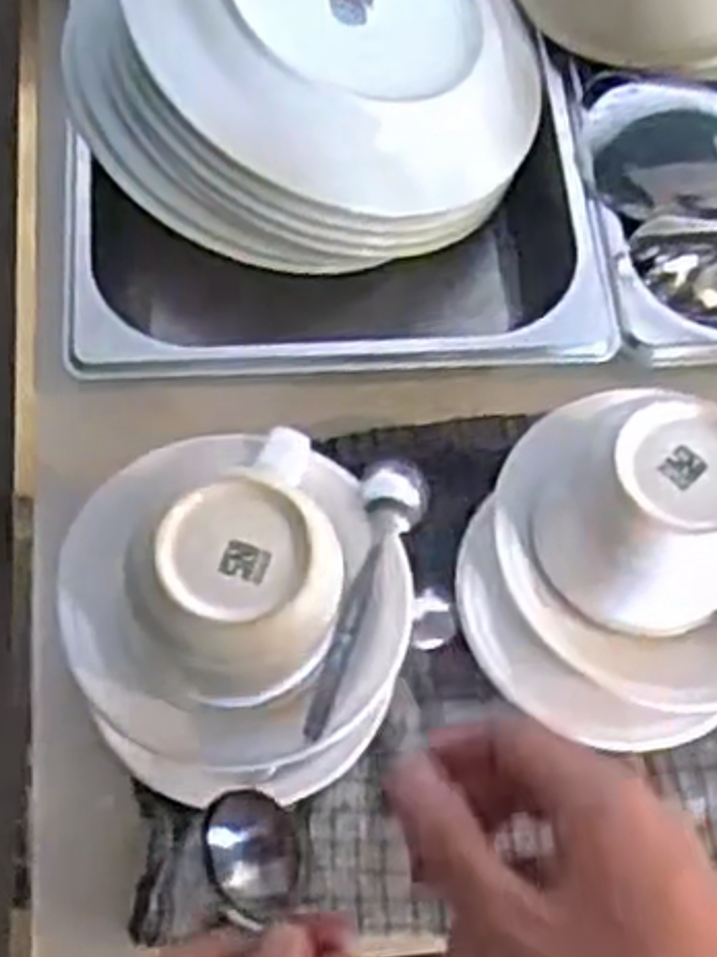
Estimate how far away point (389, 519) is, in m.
0.53
